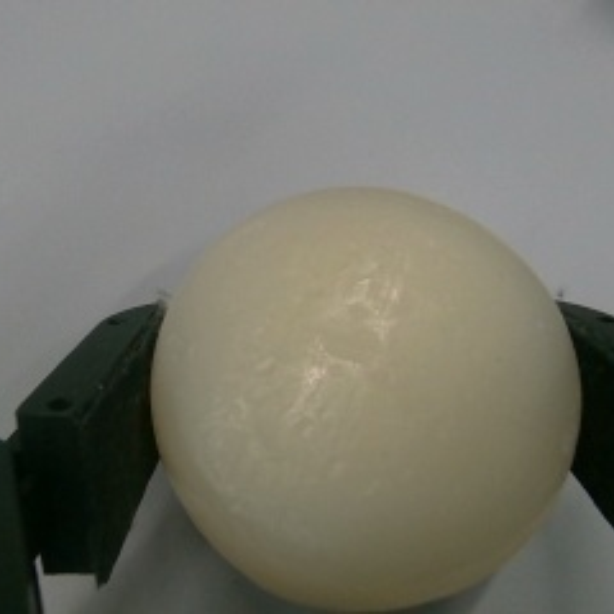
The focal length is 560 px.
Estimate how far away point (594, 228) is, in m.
0.133
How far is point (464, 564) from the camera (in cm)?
6.8
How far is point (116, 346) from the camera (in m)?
0.081
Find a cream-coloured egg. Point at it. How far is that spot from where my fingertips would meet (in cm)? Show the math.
Where the fingertips would meet: pixel (344, 344), depth ≈ 11.4 cm
Cream-coloured egg: pixel (367, 377), depth ≈ 7.0 cm
Forward = object depth − fingertip depth = 7.0 − 11.4 = -4.4 cm
Right of the fingertips ≈ -0.1 cm
Down from the fingertips ≈ 0.1 cm
Distance = √(forward² + right² + down²) = √((-4.4)² + (-0.1)² + 0.1²) = 4.4 cm
